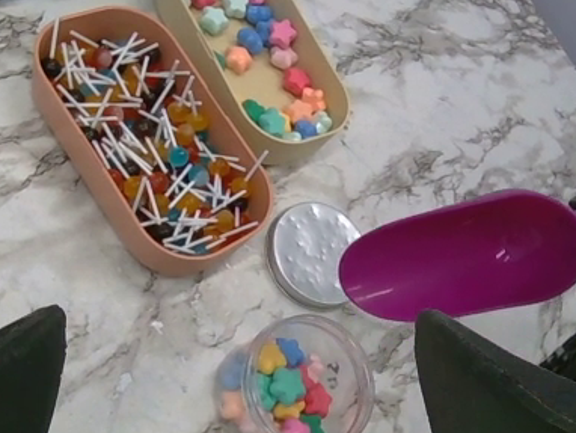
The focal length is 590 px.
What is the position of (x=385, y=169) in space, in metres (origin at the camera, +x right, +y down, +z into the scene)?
(0.085, -0.041, 0.526)

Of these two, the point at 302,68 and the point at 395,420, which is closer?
the point at 395,420

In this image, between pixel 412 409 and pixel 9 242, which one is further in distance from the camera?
pixel 412 409

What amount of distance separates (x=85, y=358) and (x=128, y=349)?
2.7cm

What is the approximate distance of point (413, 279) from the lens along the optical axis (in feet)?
1.024

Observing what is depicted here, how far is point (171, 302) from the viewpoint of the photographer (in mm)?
387

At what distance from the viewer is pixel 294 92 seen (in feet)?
1.638

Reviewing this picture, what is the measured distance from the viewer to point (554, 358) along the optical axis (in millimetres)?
527

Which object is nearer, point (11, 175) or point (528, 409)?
point (528, 409)

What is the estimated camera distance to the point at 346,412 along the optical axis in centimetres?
41.0

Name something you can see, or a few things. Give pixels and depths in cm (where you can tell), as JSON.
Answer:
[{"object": "clear jar", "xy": [291, 385]}, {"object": "beige tray", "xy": [174, 23], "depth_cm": 45.7}, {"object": "purple scoop", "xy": [465, 255], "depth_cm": 30.4}, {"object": "silver lid", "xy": [314, 252], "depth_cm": 44.4}]

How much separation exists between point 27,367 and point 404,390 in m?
0.365

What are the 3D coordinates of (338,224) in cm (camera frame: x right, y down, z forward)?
(3.9, 0.6, 46.5)

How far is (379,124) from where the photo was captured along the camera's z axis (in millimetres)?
546

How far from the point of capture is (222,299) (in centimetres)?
40.5

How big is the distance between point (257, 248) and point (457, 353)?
0.323 m

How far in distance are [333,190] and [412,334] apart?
13.1 centimetres

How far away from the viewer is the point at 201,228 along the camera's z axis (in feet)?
1.298
